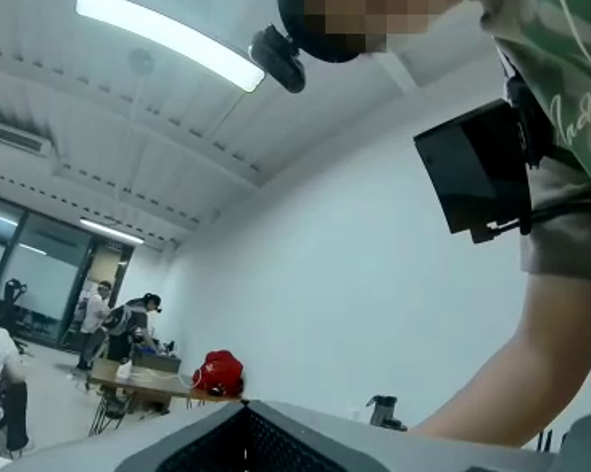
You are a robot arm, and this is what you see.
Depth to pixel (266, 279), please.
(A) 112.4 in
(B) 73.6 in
B
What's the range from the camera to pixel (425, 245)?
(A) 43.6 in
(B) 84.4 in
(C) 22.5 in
A
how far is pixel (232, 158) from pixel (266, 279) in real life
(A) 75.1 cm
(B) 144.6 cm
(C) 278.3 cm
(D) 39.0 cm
B
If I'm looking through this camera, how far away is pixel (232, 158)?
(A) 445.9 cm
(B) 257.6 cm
B
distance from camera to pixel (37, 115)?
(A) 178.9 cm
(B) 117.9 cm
A
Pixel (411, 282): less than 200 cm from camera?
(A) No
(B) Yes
B
